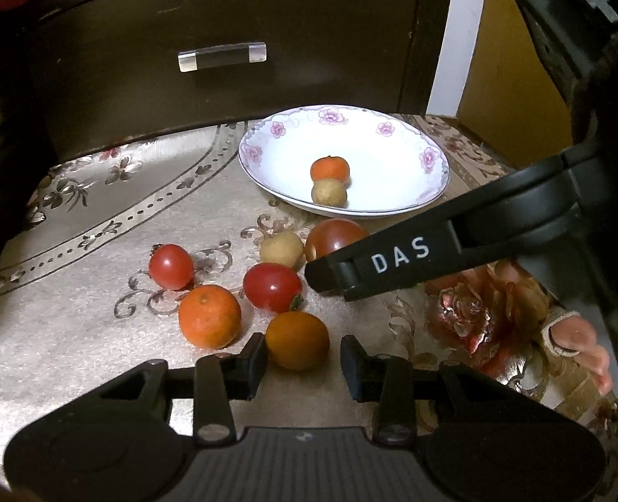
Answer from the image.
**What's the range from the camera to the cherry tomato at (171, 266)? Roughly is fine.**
Around 17 centimetres

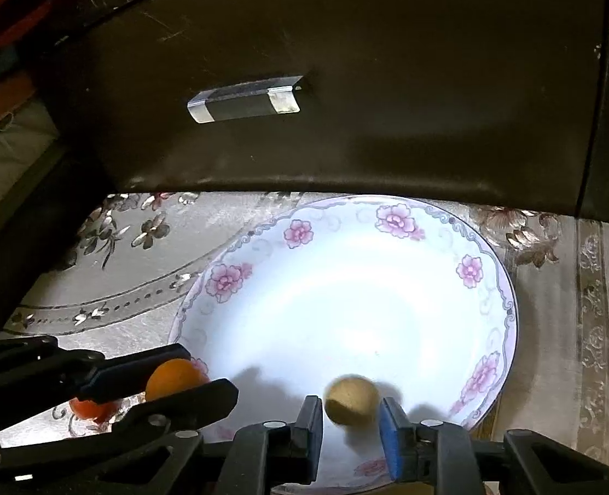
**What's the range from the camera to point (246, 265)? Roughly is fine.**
Around 25 centimetres

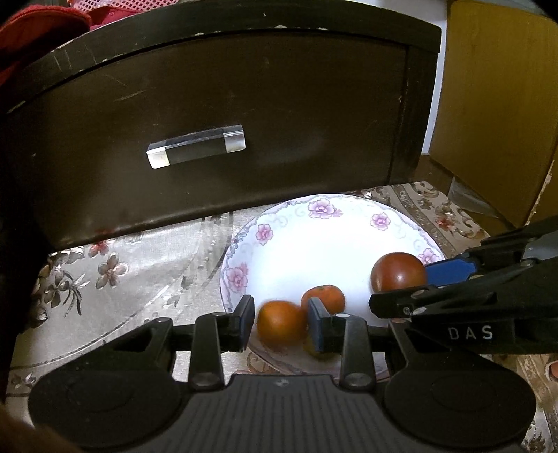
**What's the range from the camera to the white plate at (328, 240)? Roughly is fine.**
Around 24 centimetres

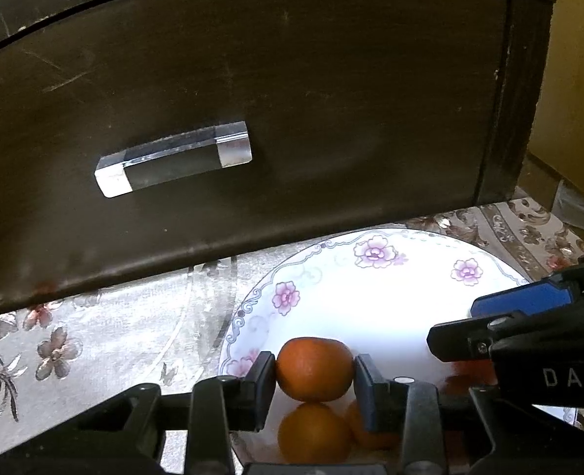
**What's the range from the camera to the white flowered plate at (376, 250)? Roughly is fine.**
Around 22 centimetres

